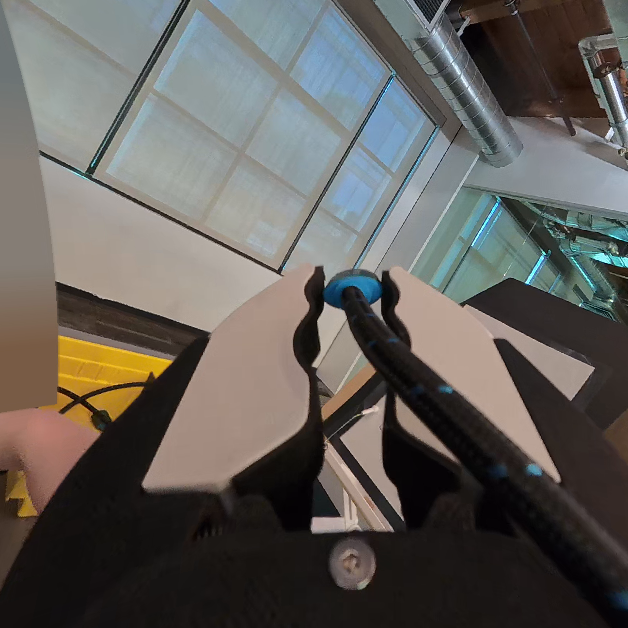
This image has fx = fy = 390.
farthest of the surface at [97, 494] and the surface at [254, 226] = surface at [254, 226]
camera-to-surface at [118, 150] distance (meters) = 2.68
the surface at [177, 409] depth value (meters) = 0.08
